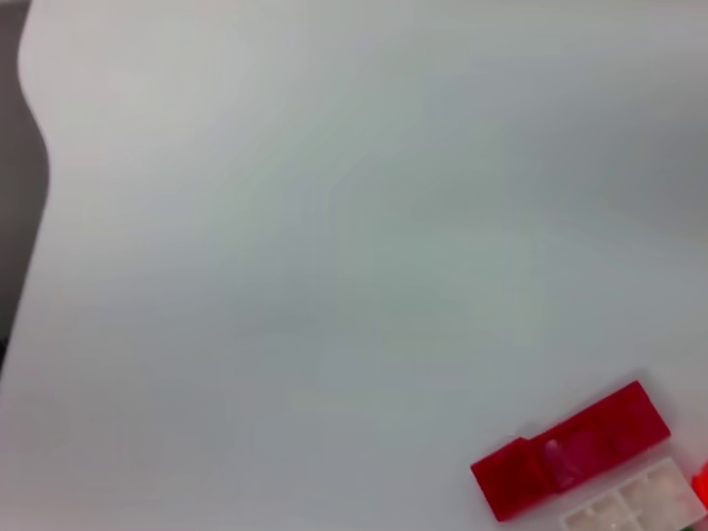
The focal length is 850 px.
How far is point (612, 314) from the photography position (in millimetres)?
235

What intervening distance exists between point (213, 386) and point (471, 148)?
4.16 inches

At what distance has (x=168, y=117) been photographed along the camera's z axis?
286 millimetres

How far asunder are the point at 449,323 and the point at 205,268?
0.249ft

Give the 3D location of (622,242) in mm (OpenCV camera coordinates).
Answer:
(77, -6, 243)

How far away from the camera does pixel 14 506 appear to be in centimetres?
23.7

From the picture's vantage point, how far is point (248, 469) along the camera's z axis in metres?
0.231

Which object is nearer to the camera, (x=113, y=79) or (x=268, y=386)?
(x=268, y=386)

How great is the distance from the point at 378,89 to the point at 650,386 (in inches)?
4.96

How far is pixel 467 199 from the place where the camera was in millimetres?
256

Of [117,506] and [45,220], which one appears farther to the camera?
[45,220]

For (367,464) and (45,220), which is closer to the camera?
(367,464)

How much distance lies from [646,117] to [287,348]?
129 mm

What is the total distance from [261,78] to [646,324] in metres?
0.146

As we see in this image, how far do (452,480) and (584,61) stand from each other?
0.457 feet

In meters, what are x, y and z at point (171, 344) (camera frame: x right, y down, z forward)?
(-0.053, 0.023, 0.250)

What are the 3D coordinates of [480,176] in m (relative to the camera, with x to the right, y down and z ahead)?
(0.038, -0.027, 0.259)

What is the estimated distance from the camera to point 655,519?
0.204m

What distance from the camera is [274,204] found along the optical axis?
0.265m

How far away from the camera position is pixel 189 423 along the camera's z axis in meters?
0.239

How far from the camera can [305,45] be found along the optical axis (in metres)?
0.290
